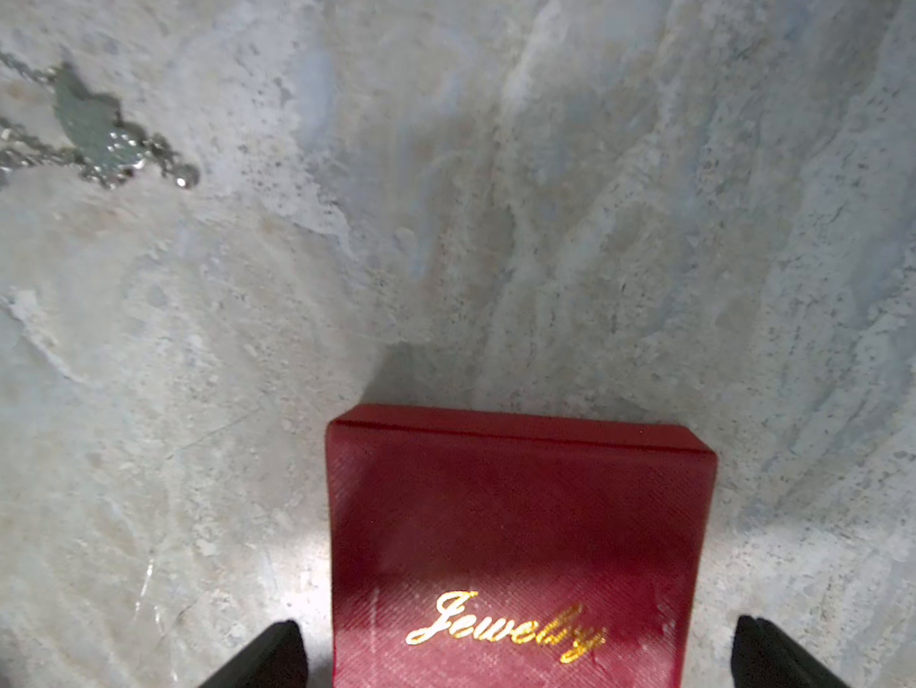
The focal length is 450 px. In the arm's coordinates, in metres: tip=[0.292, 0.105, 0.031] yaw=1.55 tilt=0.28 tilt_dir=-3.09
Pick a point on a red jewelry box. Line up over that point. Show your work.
Red jewelry box: at (518, 531)
Where the gripper would land: (512, 648)
Offset right in the image ≈ 0.001 m
Offset up in the image ≈ 0.026 m
Image right, in the arm's axes = (cos(yaw), sin(yaw)) = (cos(1.55), sin(1.55)) = (0.021, 1.000)
Image up, in the arm's axes = (-sin(yaw), cos(yaw)) = (-1.000, 0.021)
Move = offset right × image right + offset up × image up = 0.001 × (0.021, 1.000) + 0.026 × (-1.000, 0.021) = (-0.026, 0.002) m
New position = tip + move = (0.292, 0.105) + (-0.026, 0.002) = (0.266, 0.107) m
Distance to move = √((-0.026)² + 0.002²) = 0.026 m
Lined up already (within 0.02 m)? 0.026 ≥ 0.02, so no
